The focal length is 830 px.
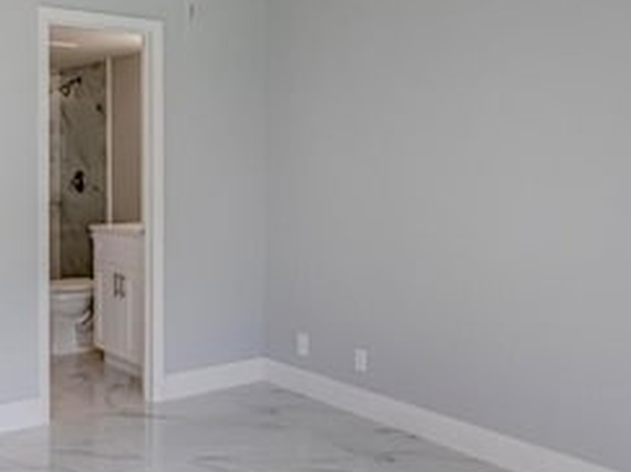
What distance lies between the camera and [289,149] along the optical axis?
5.00m

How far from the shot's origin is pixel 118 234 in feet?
17.6

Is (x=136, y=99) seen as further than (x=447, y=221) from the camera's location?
Yes

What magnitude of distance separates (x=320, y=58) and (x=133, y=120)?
7.13 feet

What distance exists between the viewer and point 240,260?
16.7 ft

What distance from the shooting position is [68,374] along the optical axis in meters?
5.32

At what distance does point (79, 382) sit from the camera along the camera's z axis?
514cm

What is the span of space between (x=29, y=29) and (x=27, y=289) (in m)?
1.34

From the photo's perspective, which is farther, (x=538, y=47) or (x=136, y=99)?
(x=136, y=99)

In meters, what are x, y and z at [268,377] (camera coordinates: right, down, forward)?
(-0.31, 0.86, 5.23)

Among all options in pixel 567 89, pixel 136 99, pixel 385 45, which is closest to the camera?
pixel 567 89

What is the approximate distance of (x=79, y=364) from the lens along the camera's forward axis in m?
5.61

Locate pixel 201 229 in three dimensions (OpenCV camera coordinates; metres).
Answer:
(-0.69, -0.04, 4.90)

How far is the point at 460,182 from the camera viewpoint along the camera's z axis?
410 centimetres

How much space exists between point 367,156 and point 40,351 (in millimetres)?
2008

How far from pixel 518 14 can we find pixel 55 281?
3.95m

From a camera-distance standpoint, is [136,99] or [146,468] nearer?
[146,468]

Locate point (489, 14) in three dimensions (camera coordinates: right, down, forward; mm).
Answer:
(776, -1020, 3905)

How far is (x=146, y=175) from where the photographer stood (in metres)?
4.64

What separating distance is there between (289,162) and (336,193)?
1.42 ft

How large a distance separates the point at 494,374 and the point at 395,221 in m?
0.89

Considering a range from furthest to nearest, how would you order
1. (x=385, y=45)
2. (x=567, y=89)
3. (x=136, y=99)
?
(x=136, y=99) → (x=385, y=45) → (x=567, y=89)

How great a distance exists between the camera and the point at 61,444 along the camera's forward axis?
13.1 feet
